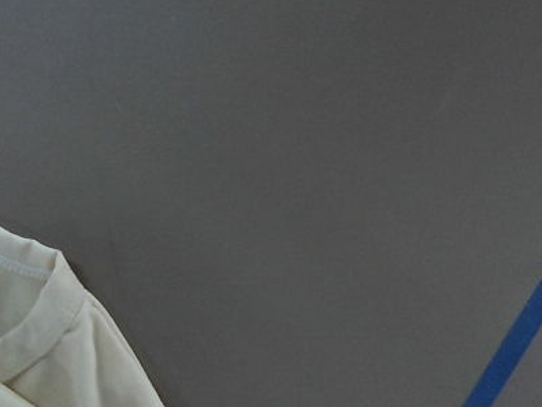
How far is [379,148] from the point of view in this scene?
0.932ft

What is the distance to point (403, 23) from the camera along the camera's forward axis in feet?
0.94

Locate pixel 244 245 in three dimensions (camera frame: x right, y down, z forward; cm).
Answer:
(-1.2, 1.9, 28.5)

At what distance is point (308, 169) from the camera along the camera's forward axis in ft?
0.93

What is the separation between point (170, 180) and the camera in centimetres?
28.6

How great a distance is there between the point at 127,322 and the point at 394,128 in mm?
148

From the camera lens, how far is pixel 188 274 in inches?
11.22

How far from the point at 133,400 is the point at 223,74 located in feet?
0.49

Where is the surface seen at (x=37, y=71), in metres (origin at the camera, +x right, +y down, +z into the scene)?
(-0.109, -0.061, 0.289)

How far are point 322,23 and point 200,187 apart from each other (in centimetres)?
9.3

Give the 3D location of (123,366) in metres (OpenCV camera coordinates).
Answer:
(-0.065, 0.071, 0.278)

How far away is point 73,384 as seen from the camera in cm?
27.9

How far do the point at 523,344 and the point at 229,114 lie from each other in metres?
0.16

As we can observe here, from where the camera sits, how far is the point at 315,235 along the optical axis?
0.28 metres

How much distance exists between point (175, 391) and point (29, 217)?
4.07 inches

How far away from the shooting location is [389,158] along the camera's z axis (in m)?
0.28

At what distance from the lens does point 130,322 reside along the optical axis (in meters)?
0.28

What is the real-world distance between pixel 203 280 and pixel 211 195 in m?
0.04
